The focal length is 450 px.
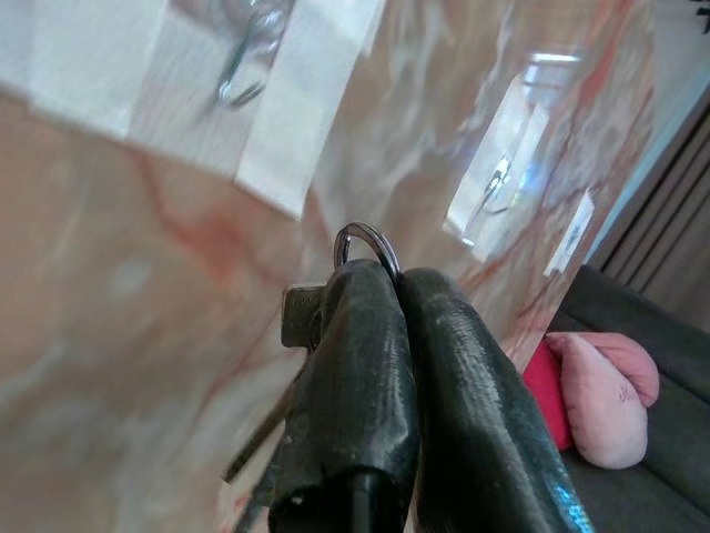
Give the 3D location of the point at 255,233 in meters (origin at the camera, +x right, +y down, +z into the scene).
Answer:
(-0.036, -0.010, 0.162)

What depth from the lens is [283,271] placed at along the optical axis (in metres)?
0.183

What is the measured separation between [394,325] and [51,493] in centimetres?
14.4

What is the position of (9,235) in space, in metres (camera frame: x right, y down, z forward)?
(-0.081, -0.006, 0.105)

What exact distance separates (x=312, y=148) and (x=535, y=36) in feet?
0.557

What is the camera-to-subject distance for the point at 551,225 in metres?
0.461

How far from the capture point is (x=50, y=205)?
4.28 inches

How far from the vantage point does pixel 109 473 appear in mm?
159

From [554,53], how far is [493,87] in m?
0.072

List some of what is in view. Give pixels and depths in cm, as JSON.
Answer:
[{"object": "hook", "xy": [239, 67], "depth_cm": 12.7}]

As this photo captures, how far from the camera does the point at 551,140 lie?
1.131 feet

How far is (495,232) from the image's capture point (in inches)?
13.37

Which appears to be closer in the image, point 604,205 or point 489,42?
point 489,42

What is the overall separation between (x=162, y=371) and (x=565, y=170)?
380 mm

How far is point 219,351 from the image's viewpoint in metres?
0.175

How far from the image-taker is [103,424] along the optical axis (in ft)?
0.488

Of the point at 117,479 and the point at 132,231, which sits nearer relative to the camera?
the point at 132,231

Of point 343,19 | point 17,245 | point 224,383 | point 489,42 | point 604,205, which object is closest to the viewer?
point 17,245
